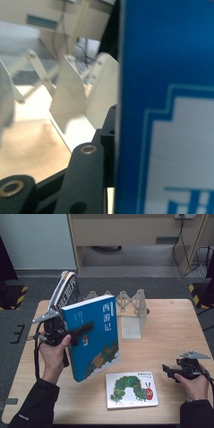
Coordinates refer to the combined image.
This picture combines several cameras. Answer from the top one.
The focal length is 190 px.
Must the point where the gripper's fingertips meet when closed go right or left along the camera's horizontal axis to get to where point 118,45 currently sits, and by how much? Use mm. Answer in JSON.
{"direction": "right", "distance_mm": 66}

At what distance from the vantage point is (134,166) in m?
0.058

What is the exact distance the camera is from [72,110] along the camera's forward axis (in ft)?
1.199

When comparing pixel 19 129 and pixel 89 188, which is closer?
pixel 89 188

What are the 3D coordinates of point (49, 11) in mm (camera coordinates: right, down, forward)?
(-412, -693, 1481)

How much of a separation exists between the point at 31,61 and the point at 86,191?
1.044ft

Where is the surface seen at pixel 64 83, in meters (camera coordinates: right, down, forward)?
(-0.077, -0.044, 0.376)

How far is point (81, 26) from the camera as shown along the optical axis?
5.543ft

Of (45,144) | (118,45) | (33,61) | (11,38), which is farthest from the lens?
(11,38)

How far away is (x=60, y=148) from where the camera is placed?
397 mm

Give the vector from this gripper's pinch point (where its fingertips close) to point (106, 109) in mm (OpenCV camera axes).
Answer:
(-26, -3, 324)

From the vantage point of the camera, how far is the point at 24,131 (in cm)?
39.8

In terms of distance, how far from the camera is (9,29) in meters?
2.016

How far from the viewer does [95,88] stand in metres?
0.456

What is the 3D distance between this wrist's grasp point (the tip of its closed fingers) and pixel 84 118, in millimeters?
385

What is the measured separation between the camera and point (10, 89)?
0.872 feet

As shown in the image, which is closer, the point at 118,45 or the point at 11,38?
the point at 118,45

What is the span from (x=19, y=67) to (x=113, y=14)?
52.36 inches

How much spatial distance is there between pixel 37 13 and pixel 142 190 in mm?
1635

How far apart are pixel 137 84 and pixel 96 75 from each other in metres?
0.394

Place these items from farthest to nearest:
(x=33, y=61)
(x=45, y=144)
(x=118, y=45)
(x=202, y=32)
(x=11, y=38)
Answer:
(x=11, y=38) → (x=118, y=45) → (x=45, y=144) → (x=33, y=61) → (x=202, y=32)

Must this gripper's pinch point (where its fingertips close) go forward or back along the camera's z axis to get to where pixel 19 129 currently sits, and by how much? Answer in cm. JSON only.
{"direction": "forward", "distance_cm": 28.7}

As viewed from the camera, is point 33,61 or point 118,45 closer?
point 33,61

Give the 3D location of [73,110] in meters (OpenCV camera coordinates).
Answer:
(-0.059, 0.007, 0.363)

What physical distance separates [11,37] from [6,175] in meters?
1.921

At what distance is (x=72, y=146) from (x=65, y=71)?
151 mm

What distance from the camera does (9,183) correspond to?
0.224ft
